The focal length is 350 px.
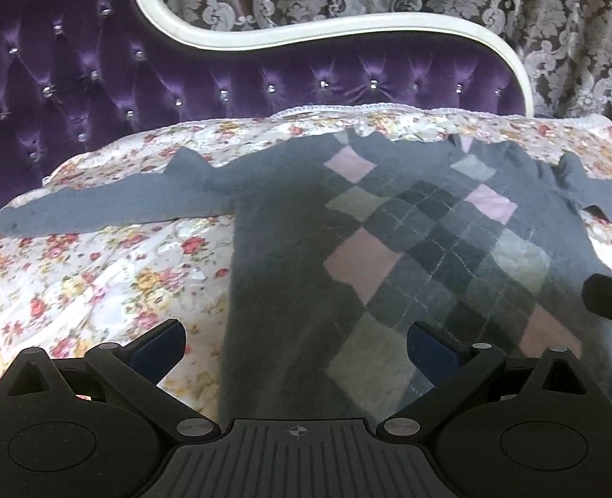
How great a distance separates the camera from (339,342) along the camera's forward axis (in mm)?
219

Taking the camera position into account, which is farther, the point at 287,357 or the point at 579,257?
the point at 579,257

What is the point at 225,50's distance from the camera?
0.562 metres

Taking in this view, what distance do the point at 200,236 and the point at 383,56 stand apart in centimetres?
47.7

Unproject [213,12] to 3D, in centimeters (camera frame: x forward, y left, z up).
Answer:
(53.5, 17.2, 44.6)

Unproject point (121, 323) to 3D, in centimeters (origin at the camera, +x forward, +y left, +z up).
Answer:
(25.2, 14.9, -6.1)

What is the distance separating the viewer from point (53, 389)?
0.062 meters

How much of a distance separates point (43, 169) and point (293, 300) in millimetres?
576

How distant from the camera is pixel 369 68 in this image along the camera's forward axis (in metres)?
0.571

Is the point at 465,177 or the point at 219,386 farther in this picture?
the point at 465,177

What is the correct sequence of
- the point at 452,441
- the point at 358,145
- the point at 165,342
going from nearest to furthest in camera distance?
the point at 452,441, the point at 165,342, the point at 358,145

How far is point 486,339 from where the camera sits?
202 millimetres

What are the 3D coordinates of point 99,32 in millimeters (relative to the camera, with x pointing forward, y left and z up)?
(468, 374, 395)

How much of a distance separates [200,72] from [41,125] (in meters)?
0.320

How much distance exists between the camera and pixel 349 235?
0.973 feet

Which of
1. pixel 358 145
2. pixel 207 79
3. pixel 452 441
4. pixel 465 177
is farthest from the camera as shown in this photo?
pixel 207 79

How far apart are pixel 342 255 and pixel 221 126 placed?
1.180 ft

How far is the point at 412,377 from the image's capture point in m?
0.193

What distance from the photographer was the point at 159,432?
0.060 m

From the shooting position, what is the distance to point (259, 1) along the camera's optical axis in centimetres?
55.8

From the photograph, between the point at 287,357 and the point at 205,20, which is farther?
the point at 205,20

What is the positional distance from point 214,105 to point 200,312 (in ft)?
1.548

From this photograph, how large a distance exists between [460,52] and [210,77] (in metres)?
0.482
